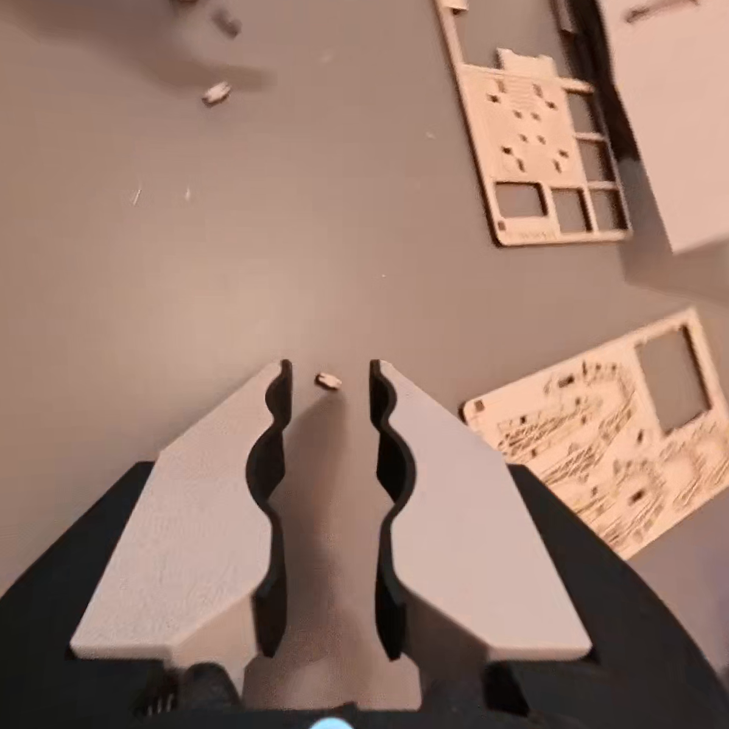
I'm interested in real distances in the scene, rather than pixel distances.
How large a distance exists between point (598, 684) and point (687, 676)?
0.01 m

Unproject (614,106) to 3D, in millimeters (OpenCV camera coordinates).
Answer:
(124, -127, 270)

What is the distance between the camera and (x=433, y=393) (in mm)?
187

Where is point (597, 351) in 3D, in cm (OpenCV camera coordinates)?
(10.4, -0.4, 23.1)

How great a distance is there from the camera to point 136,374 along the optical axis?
0.452 feet

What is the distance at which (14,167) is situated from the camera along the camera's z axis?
5.30 inches

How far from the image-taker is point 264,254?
0.17 m

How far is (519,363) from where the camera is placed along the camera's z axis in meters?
0.21

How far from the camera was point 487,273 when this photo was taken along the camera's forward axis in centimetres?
21.2

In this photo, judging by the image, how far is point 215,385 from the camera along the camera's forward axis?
0.486 feet

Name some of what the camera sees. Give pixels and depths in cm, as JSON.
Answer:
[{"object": "tiny wooden peg", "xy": [327, 380], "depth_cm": 16.5}]

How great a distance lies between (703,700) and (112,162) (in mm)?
177

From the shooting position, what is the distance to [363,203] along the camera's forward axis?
0.19 meters

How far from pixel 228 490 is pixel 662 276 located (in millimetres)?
265
